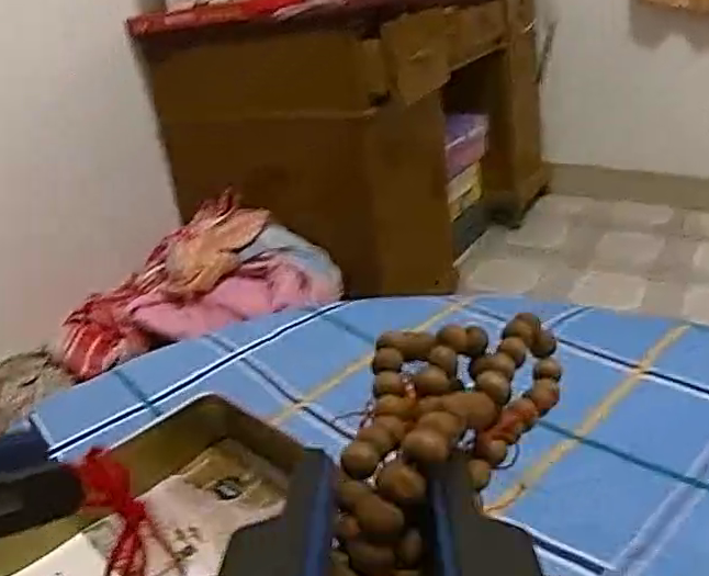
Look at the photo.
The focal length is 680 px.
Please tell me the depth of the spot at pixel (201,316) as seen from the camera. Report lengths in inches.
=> Roughly 50.2 in.
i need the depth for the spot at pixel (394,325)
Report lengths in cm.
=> About 50.0 cm.
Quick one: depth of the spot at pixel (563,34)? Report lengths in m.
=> Close to 2.033 m.
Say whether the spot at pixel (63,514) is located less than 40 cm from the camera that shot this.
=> yes
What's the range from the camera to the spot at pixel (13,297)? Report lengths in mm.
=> 1243 mm, roughly.
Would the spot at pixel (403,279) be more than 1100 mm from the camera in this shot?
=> yes
